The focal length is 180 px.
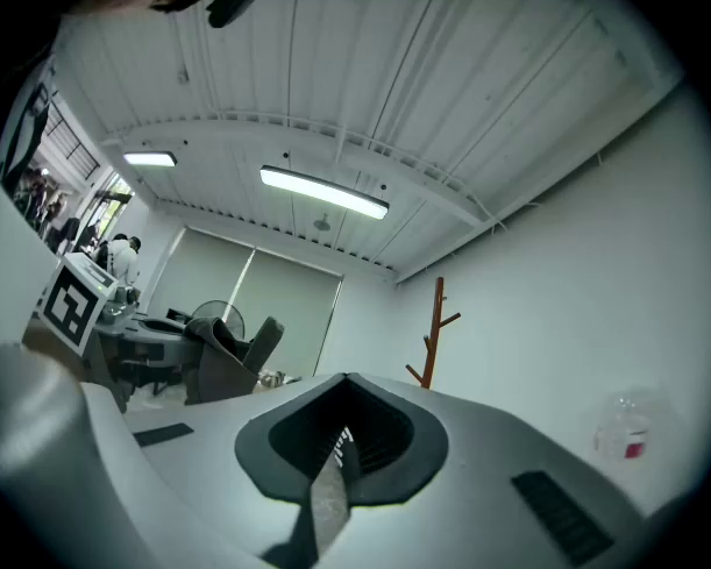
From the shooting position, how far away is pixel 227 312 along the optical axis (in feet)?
6.127

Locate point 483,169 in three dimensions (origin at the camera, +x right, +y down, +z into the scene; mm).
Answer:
(1067, -957, 1127)

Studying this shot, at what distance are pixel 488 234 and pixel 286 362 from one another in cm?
314.7

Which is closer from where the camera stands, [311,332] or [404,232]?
[404,232]

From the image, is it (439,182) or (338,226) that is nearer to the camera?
(439,182)

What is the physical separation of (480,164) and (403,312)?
2205mm

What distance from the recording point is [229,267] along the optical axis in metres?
2.595

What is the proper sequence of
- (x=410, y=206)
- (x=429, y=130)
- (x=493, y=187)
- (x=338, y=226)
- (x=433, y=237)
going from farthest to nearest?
(x=338, y=226) → (x=433, y=237) → (x=410, y=206) → (x=493, y=187) → (x=429, y=130)

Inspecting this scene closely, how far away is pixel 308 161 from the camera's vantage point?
1.452 meters

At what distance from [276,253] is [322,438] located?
3.039 metres

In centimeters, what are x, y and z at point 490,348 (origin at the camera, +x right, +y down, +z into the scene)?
(109.4, 51.7, 118.4)

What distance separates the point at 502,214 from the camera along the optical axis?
125.3cm

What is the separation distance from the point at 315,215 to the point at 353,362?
2.212 m

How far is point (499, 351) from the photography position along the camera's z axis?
42.92 inches

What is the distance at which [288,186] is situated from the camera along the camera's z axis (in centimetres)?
135.9

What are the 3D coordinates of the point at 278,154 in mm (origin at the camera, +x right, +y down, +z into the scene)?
(-745, -1277, 1408)

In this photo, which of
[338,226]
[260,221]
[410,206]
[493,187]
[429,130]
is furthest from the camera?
[260,221]

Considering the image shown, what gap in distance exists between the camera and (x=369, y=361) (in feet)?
8.666

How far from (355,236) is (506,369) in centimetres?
228.2

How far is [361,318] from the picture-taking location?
2.837 metres

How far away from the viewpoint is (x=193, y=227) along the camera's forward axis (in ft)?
7.914

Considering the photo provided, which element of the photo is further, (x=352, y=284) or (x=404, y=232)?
(x=352, y=284)

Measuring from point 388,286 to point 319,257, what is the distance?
1299 millimetres
